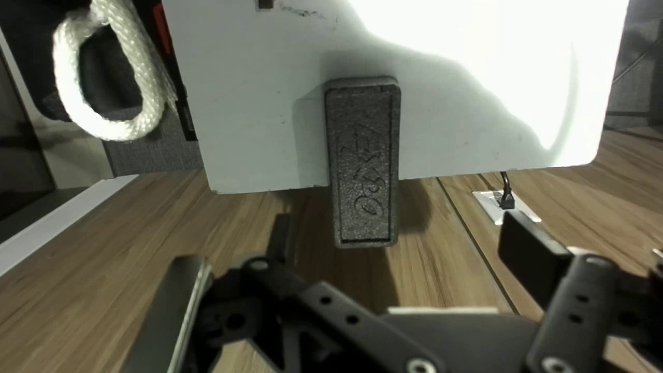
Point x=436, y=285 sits 59.2 centimeters from the camera.
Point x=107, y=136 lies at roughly 33.5 centimeters from the camera.
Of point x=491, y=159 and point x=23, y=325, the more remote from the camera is point x=23, y=325.
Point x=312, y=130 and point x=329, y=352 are 21.8 centimeters apart.
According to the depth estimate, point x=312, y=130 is 28.4 centimeters from the camera.
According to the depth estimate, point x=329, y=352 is 8.1 centimeters from the camera.
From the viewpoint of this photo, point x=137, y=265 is 73.8 centimeters away.
